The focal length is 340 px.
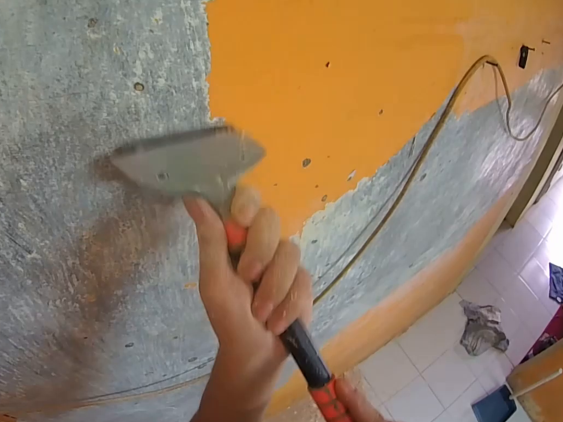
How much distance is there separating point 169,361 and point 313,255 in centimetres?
27.9

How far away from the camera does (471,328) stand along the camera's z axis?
1.932 metres

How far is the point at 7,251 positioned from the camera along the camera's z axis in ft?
0.620

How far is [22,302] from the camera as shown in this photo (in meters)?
0.227

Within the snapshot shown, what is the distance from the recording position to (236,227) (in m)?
0.215

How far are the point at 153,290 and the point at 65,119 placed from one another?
212mm

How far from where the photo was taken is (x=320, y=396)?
216 mm

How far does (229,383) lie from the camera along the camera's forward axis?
23.5cm

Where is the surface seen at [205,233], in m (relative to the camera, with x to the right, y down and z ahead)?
(-0.048, 0.014, 0.206)

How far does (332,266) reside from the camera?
541 mm

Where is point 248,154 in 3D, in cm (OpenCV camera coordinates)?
(-2.3, -4.0, 23.6)

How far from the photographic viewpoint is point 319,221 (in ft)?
1.369

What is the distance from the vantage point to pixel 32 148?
0.526ft

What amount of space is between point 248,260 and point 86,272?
157 millimetres

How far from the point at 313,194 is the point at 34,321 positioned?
0.324 metres

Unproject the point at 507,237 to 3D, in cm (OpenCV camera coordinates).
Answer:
(202.2, 22.0, 247.3)

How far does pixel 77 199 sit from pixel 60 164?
0.034 metres
